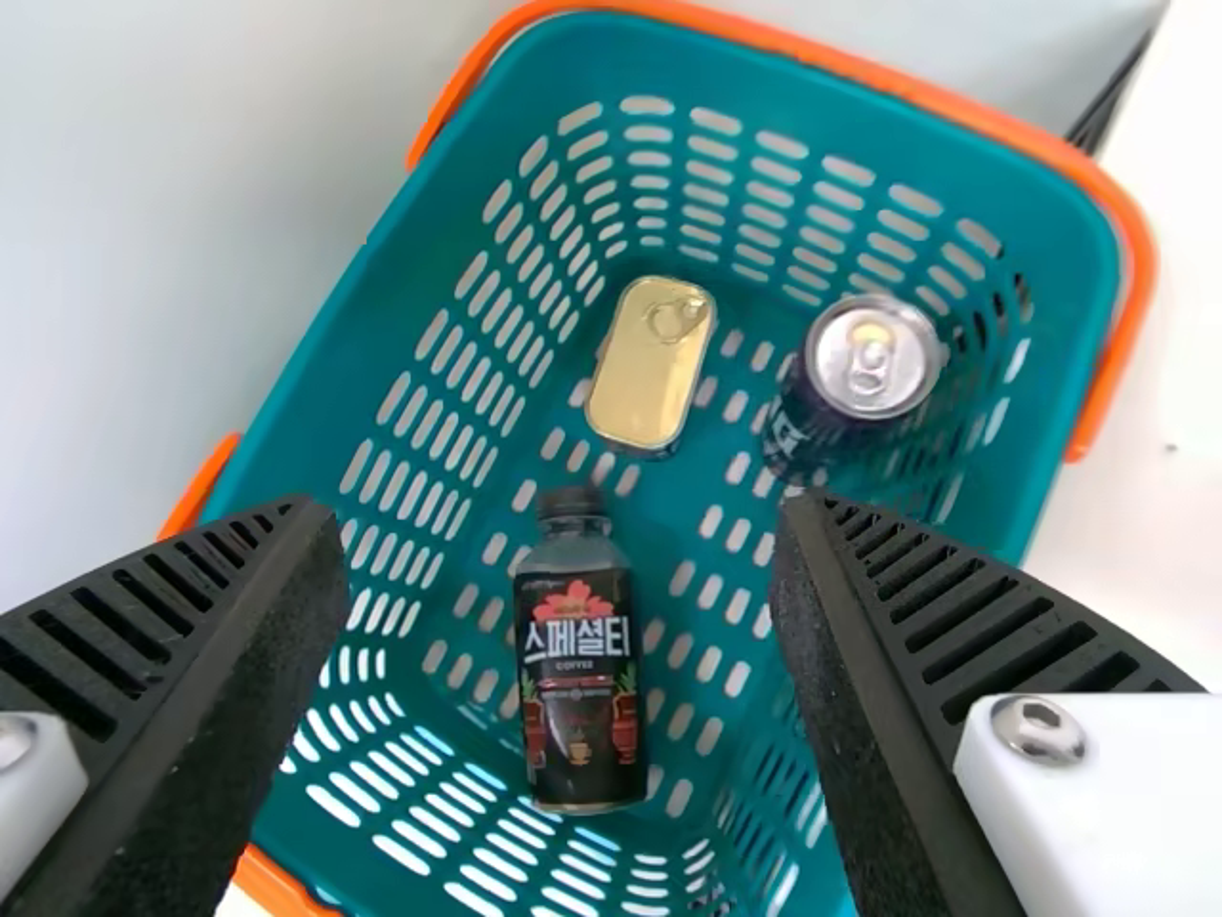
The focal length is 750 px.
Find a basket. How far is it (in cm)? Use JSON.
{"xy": [411, 251], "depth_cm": 29.7}
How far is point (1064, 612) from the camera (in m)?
0.083
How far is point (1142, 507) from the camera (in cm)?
30.0
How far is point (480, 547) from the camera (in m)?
0.455
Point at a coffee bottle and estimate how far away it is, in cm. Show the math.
Position in the image: (577, 660)
Edge pixels: (565, 490), (589, 810)
Apparent span = sqrt((589 - 565)^2 + (810 - 490)^2) = 321 px
Actual span ≈ 15.8 cm
Distance = focal length * actual span / apparent span = 750 * 15.8 / 321 = 36.9 cm
